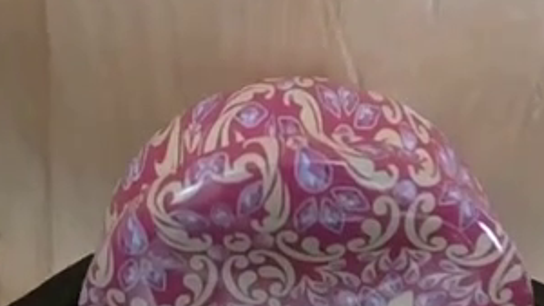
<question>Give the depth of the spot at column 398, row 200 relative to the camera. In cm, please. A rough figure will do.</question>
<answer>7</answer>
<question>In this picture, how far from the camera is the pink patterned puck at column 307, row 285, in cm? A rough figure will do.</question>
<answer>7</answer>
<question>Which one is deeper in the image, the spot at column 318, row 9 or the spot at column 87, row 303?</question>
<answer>spot at column 318, row 9</answer>
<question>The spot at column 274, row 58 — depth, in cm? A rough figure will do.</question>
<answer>10</answer>
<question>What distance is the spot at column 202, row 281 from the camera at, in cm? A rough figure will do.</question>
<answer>7</answer>
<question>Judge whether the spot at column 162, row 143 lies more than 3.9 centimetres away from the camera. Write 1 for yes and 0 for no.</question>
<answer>1</answer>
